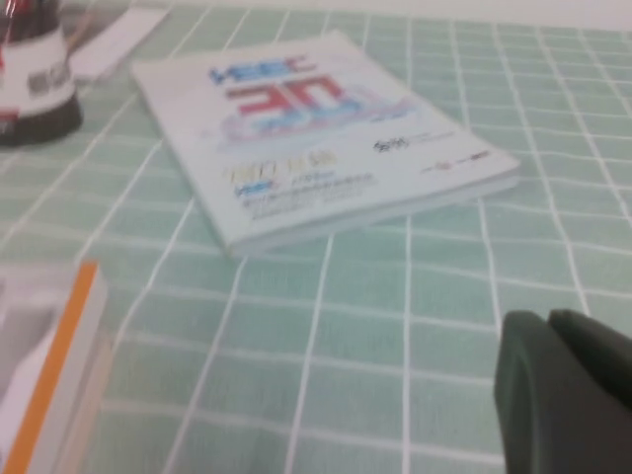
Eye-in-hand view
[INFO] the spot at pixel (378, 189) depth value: 15.4 inches.
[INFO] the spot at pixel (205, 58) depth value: 22.4 inches.
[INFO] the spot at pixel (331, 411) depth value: 10.5 inches.
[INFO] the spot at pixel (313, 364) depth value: 11.3 inches.
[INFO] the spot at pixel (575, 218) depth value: 15.4 inches.
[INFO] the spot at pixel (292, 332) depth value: 11.9 inches.
